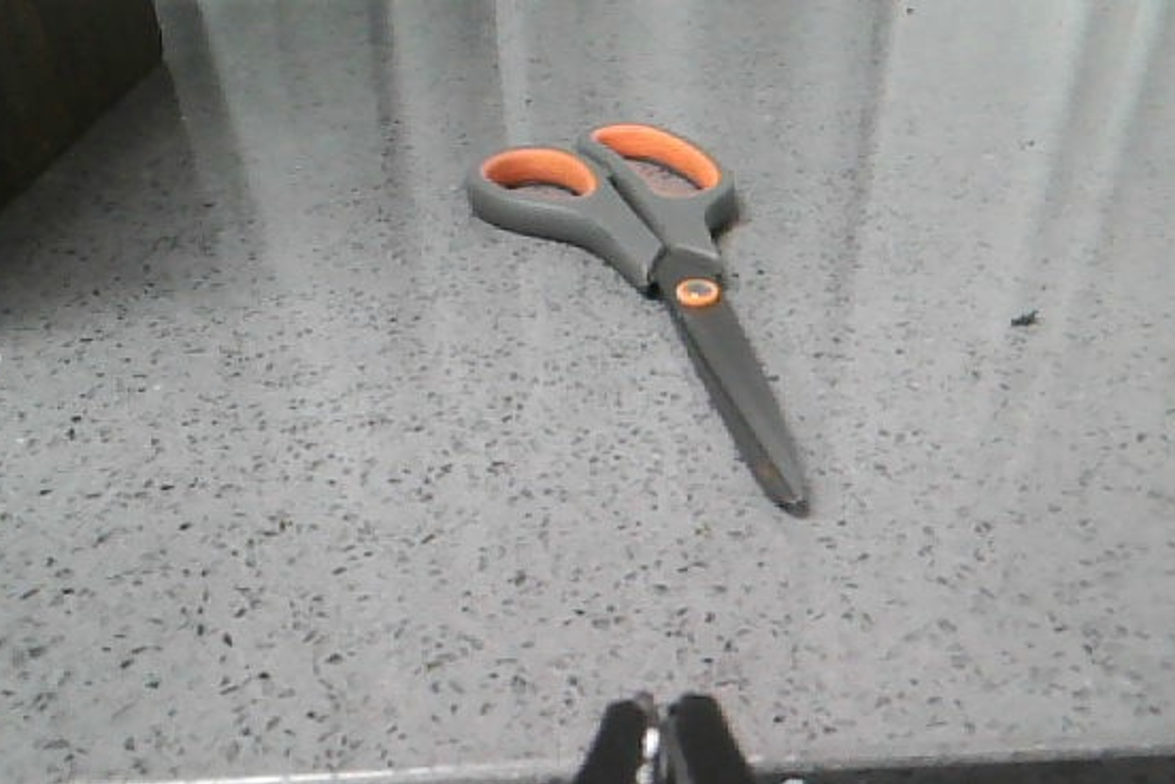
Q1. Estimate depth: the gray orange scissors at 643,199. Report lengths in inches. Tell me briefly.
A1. 12.2 inches, roughly.

